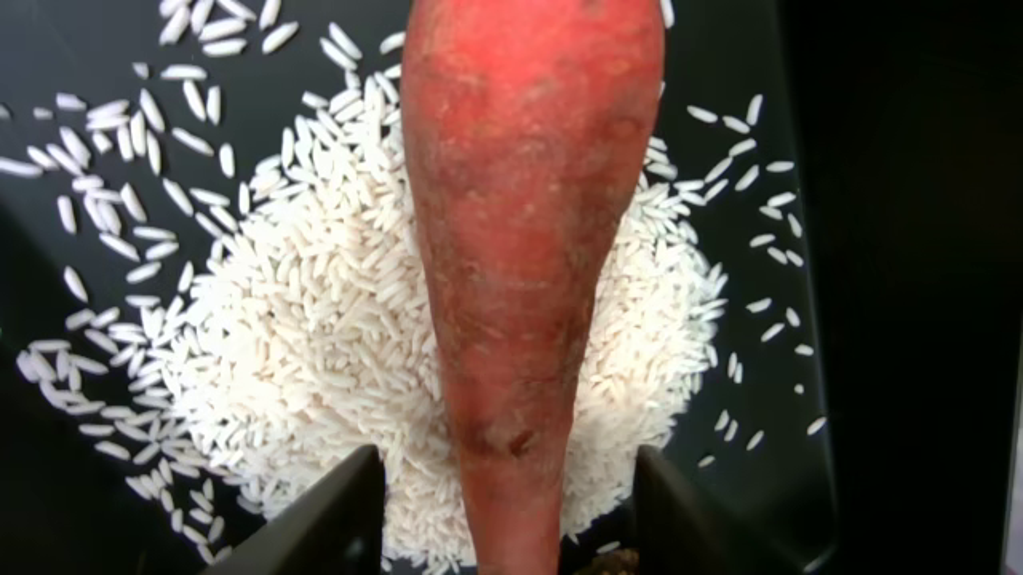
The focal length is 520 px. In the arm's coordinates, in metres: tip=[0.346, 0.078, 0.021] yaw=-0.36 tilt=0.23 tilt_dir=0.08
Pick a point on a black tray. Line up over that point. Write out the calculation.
Black tray: pixel (72, 45)
Where the gripper would land: (506, 471)
Offset right in the picture ≈ -0.066 m
Offset up in the picture ≈ 0.071 m
Picture right, in the arm's axes = (cos(yaw), sin(yaw)) = (cos(-0.36), sin(-0.36)) = (0.936, -0.352)
Picture up, in the arm's axes = (-sin(yaw), cos(yaw)) = (0.352, 0.936)
Move = offset right × picture right + offset up × picture up = -0.066 × (0.936, -0.352) + 0.071 × (0.352, 0.936) = (-0.037, 0.090) m
Goal = tip + move = (0.346, 0.078) + (-0.037, 0.090) = (0.309, 0.168) m
Length of the move = √((-0.037)² + 0.090²) = 0.097 m
Lined up before the move (within 0.02 m)? 0.097 ≥ 0.02, so no
